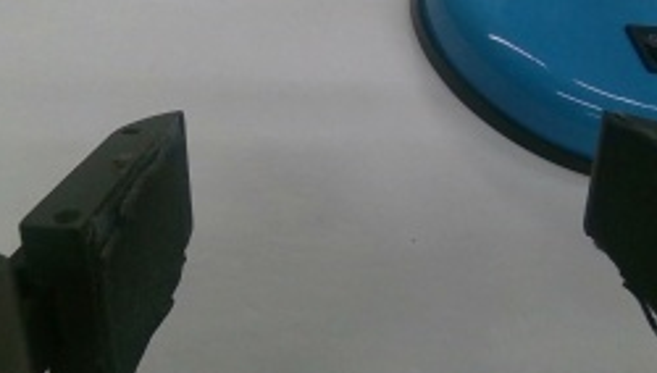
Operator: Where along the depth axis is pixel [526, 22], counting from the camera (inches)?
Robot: Approx. 7.2 inches.
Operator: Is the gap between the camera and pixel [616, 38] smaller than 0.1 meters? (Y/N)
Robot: N.
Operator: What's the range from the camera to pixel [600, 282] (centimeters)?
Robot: Approx. 16.4 centimeters.
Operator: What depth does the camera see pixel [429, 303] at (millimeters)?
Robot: Approx. 153 millimeters.
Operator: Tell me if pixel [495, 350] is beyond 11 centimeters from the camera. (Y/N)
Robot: Y.
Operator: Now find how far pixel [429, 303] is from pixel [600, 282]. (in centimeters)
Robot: Approx. 5.2 centimeters.
